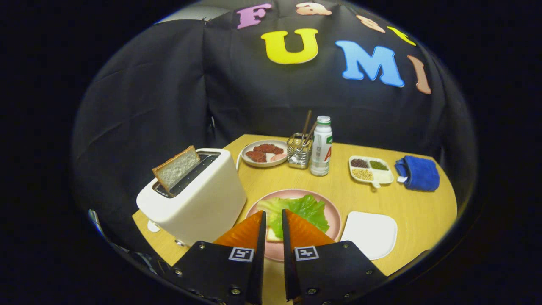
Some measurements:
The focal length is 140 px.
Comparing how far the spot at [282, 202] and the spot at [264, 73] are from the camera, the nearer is the spot at [282, 202].
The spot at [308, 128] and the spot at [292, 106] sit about 16 centimetres from each other.
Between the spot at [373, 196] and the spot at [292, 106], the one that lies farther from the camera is the spot at [292, 106].
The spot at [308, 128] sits 71 centimetres from the camera.
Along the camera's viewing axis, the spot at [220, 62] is 64 centimetres out.
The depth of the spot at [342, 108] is 59 centimetres.
